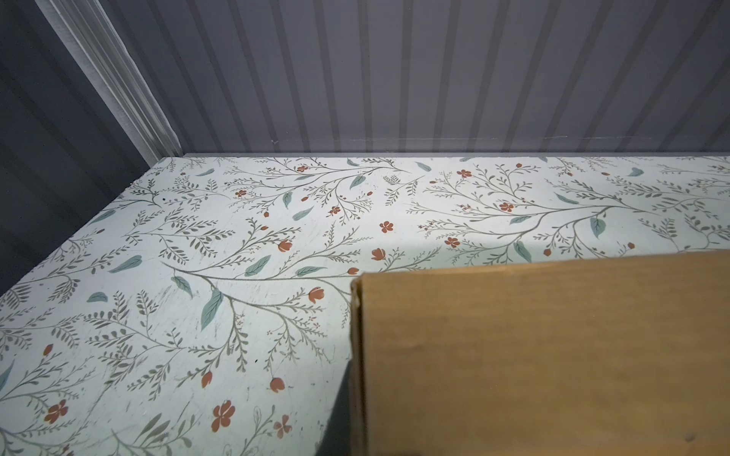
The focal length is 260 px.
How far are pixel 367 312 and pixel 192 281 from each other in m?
0.266

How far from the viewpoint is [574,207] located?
0.301 meters

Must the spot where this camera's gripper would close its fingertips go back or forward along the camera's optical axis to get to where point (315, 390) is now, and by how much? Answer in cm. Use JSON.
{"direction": "forward", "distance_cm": 9.6}

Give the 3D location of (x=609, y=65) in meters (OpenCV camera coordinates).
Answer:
(0.317, -0.198, 0.332)

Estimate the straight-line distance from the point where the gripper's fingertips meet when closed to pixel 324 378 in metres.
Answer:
0.119

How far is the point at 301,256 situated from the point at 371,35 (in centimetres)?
28.6

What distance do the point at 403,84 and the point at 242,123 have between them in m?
0.280

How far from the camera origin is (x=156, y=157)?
0.463 metres

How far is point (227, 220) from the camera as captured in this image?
323 mm

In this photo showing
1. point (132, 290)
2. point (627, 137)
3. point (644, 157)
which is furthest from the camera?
point (627, 137)

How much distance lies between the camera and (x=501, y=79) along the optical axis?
35.7cm

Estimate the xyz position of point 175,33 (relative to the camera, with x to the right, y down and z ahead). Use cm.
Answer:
(-26.8, -25.8, 36.3)

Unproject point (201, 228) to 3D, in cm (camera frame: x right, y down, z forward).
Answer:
(-20.3, 0.0, 31.7)

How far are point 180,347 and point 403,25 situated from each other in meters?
0.411

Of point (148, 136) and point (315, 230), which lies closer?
point (315, 230)

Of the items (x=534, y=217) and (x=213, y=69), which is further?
(x=213, y=69)

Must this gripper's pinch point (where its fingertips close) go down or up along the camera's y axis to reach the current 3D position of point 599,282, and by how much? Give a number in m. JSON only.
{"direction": "up", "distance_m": 0.037}

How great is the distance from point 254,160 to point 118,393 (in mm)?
315

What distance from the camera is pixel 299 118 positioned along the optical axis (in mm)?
427

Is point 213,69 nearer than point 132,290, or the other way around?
point 132,290

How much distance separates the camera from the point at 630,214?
287 mm

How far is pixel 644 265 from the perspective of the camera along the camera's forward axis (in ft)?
0.242

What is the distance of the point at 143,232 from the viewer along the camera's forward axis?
31.8 centimetres

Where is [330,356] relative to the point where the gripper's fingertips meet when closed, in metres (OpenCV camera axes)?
(-0.027, 0.045, 0.111)

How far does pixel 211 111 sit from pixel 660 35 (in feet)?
2.066

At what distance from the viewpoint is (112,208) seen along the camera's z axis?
35.5cm

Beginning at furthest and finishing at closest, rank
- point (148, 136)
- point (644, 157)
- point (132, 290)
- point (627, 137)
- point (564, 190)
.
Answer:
point (148, 136) → point (627, 137) → point (644, 157) → point (564, 190) → point (132, 290)
